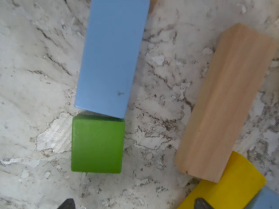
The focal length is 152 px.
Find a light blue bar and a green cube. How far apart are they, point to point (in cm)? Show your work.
Light blue bar: pixel (112, 52), depth ≈ 8.0 cm
Green cube: pixel (97, 144), depth ≈ 8.7 cm
Gap across the image ≈ 4.7 cm
Depth gap = 8.7 − 8.0 = 0.7 cm
Distance = √(gap across the image² + depth gap²) = √(4.7² + 0.7²) = 4.8 cm
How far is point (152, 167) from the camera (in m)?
0.111
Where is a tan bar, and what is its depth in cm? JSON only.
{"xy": [224, 102], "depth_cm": 9.3}
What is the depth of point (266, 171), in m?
0.123
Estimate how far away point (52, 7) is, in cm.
8.6
